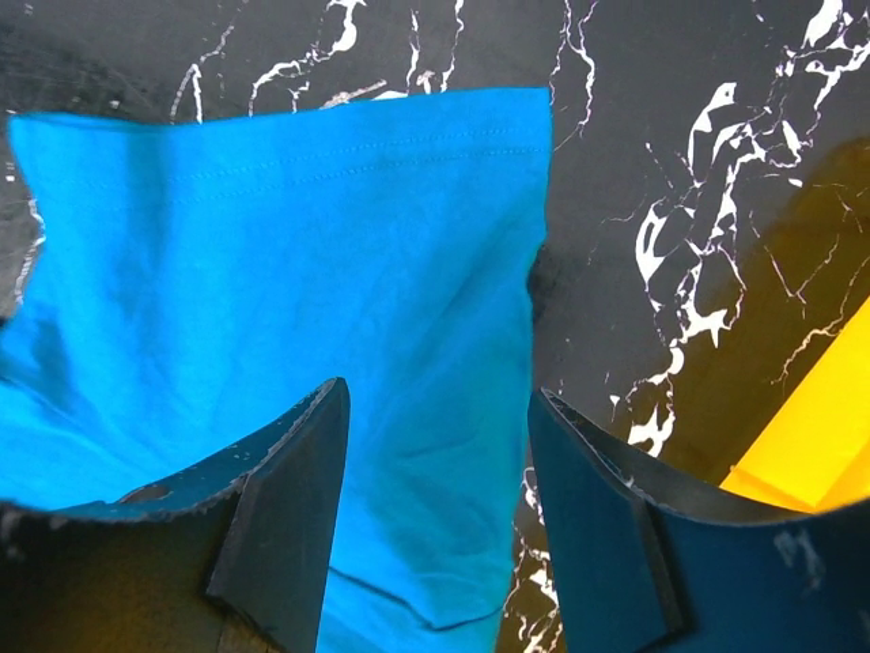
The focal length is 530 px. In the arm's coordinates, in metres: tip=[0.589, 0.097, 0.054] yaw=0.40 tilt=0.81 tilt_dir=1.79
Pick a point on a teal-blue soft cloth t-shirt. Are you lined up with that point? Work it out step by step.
Teal-blue soft cloth t-shirt: at (231, 264)
Where the gripper would land if lowered vertically: (415, 380)
Offset right in the image: about -0.059 m
Offset up in the image: about 0.039 m
Image right, in the arm's axes = (cos(yaw), sin(yaw)) = (cos(0.40), sin(0.40)) = (0.921, 0.389)
Image up, in the arm's axes = (-sin(yaw), cos(yaw)) = (-0.389, 0.921)
Move = offset right * image right + offset up * image up = -0.059 * (0.921, 0.389) + 0.039 * (-0.389, 0.921) = (-0.070, 0.013) m
Target = tip + move = (0.589, 0.097) + (-0.070, 0.013) = (0.519, 0.110) m
Distance to move = sqrt((-0.070)^2 + 0.013^2) = 0.071 m
Lined up (within 0.02 m)? 0.071 >= 0.02, so no
